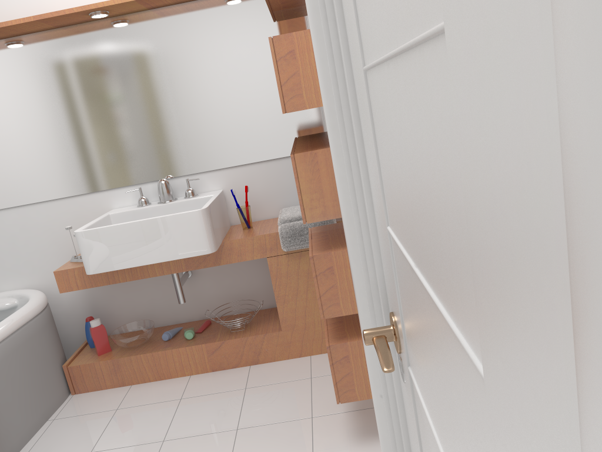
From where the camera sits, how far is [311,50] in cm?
168

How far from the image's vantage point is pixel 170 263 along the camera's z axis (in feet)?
8.85

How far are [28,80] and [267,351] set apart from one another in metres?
1.96

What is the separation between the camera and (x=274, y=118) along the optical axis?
287 cm

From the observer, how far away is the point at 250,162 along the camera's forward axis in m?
2.92

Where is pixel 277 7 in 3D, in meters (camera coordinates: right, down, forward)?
(-0.09, -0.89, 2.13)

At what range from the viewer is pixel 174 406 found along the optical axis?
2.56 metres

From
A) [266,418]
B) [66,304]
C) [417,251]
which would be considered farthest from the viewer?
[66,304]

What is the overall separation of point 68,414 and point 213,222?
1256mm

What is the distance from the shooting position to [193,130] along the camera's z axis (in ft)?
9.46

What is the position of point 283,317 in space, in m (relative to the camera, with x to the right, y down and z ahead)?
(-0.10, 0.48, 2.76)

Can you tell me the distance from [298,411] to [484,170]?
225 centimetres

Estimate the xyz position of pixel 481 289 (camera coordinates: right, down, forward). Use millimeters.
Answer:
(101, 35, 290)

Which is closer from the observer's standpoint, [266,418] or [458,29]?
[458,29]

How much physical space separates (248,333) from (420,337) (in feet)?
7.63

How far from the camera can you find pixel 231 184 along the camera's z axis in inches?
117

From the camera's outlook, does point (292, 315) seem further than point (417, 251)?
Yes

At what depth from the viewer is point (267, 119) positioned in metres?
2.87

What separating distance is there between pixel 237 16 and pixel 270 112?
20.6 inches

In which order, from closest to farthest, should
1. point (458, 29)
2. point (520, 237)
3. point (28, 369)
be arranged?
point (520, 237)
point (458, 29)
point (28, 369)

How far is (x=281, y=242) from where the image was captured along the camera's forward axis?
2.63 meters

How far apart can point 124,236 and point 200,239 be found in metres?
0.36

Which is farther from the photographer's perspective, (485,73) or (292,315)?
(292,315)
